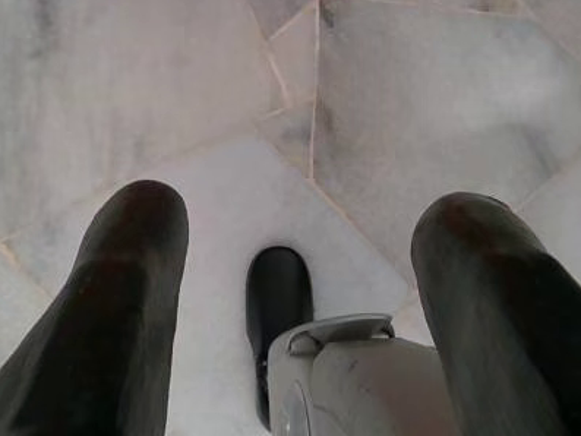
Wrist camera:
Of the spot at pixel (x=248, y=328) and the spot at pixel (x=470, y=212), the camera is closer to the spot at pixel (x=470, y=212).
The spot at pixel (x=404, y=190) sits 27 inches from the camera.
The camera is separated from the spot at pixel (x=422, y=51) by 27 inches.
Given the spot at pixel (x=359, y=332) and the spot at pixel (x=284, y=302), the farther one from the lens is the spot at pixel (x=284, y=302).
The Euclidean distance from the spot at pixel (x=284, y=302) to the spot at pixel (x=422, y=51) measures 13 inches.
